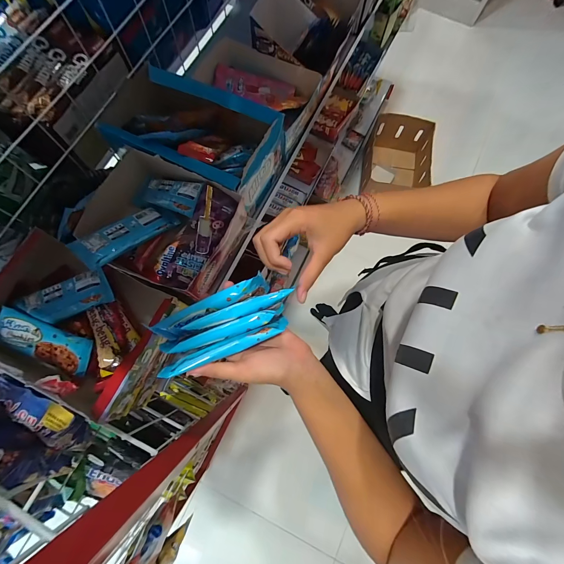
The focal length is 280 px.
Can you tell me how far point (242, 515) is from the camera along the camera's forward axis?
3.687 ft

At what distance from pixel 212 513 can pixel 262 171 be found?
1.326m

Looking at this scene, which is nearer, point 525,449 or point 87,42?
point 525,449

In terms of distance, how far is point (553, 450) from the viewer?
0.146m

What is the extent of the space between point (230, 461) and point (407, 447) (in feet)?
4.002

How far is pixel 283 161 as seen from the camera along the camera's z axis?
1.610ft

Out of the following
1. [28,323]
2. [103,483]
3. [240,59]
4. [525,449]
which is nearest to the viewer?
[525,449]

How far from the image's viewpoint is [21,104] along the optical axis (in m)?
0.392

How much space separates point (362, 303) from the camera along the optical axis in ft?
1.319

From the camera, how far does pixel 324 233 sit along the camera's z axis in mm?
302

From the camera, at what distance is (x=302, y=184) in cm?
95.7

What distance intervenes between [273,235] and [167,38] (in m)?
0.517

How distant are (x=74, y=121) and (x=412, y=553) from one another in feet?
2.233

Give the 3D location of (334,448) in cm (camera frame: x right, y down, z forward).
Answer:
(5.3, 16.7, 28.3)

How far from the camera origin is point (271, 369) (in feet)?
0.930

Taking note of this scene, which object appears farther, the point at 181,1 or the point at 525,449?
the point at 181,1

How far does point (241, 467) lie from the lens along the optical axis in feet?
3.953

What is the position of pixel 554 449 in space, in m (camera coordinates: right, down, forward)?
(0.142, 0.087, 0.146)

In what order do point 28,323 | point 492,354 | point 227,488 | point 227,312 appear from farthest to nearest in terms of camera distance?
point 227,488 → point 28,323 → point 227,312 → point 492,354

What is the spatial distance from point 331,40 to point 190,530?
5.230 feet

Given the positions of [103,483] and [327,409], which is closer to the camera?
[327,409]

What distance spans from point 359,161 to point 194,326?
142.4 centimetres

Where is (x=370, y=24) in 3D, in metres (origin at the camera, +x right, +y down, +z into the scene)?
(0.196, -0.567, 0.621)
